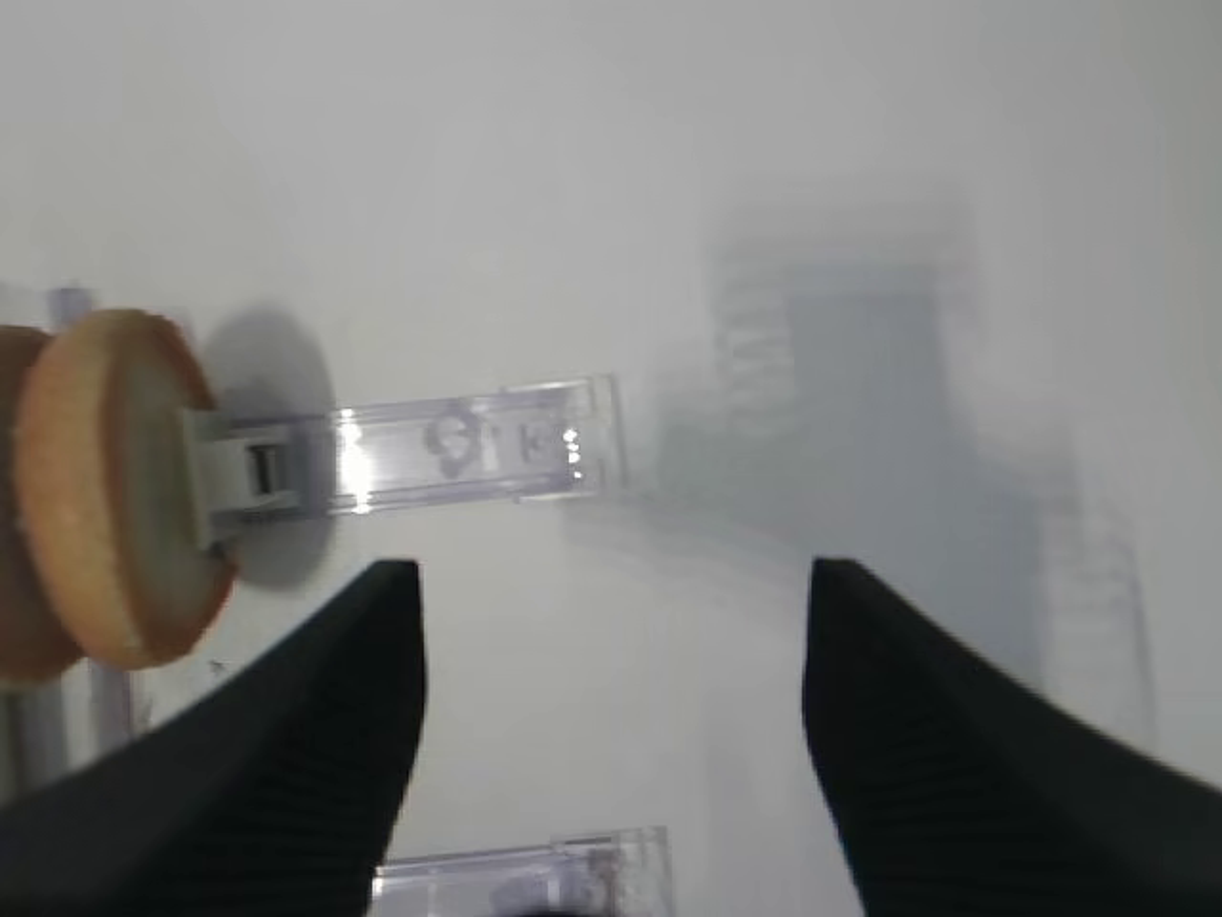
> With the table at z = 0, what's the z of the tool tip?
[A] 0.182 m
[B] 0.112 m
A
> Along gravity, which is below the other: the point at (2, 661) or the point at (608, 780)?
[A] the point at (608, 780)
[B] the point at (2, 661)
A
